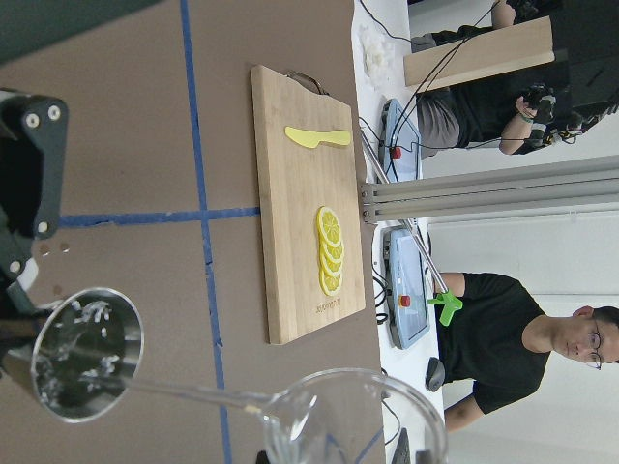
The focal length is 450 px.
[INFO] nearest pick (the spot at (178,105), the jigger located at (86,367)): jigger located at (86,367)
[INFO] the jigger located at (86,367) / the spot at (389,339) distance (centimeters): 98
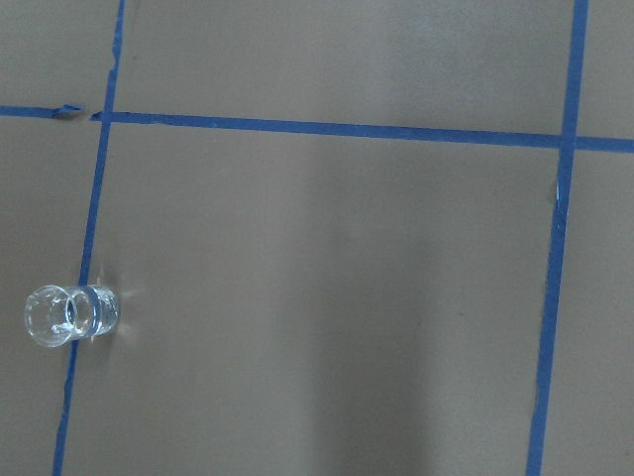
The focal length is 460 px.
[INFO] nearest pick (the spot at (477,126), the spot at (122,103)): spot at (477,126)
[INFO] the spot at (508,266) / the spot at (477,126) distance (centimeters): 11
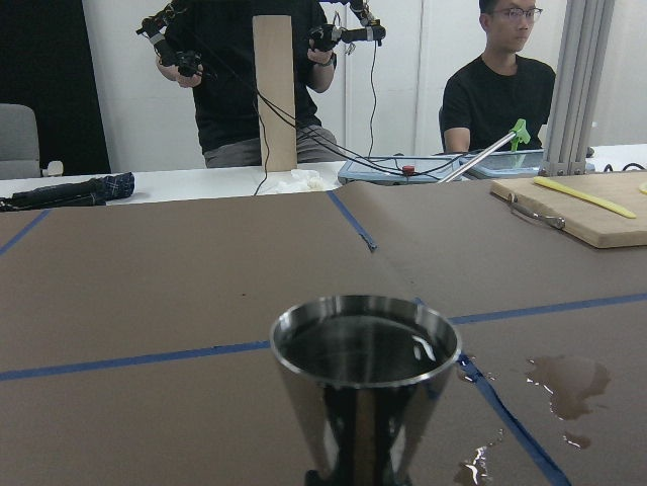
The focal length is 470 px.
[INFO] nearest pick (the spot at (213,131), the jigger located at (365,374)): jigger located at (365,374)
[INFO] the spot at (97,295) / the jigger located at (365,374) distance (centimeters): 36
